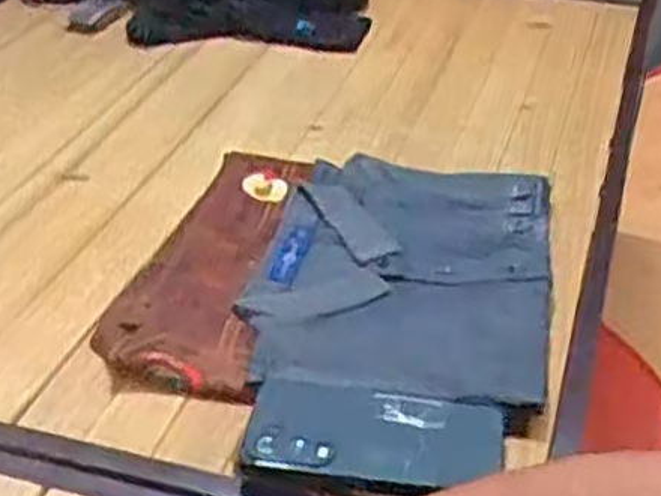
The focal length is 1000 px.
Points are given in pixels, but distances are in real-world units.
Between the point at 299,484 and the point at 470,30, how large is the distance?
86.4cm

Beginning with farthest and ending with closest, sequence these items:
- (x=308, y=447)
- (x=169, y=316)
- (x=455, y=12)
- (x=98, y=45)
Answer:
1. (x=455, y=12)
2. (x=98, y=45)
3. (x=169, y=316)
4. (x=308, y=447)

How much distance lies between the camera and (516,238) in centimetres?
81.4

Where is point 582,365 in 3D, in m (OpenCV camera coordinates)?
(0.331, 0.155, 1.293)

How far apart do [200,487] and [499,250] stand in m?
0.313

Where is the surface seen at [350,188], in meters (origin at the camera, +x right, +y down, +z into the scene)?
(0.018, -0.051, 0.876)

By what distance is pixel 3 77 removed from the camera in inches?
43.68

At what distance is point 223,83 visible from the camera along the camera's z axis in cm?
110.8

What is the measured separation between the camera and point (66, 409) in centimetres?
71.0

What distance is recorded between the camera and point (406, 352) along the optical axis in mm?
699

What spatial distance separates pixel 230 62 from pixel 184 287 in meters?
0.420

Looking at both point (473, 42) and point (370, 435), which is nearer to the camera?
point (370, 435)

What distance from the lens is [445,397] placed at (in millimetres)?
658

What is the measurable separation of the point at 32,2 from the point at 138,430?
716 millimetres

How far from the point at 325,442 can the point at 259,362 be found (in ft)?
0.314

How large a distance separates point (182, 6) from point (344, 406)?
2.313 feet

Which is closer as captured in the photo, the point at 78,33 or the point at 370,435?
the point at 370,435

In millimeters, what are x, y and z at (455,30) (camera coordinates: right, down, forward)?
(168, -288, 1335)

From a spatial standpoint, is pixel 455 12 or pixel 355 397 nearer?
pixel 355 397

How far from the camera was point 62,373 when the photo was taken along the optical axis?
0.738 meters

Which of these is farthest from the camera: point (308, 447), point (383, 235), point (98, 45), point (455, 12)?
point (455, 12)

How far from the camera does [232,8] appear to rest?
1186 mm

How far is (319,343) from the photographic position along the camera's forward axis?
0.716 m
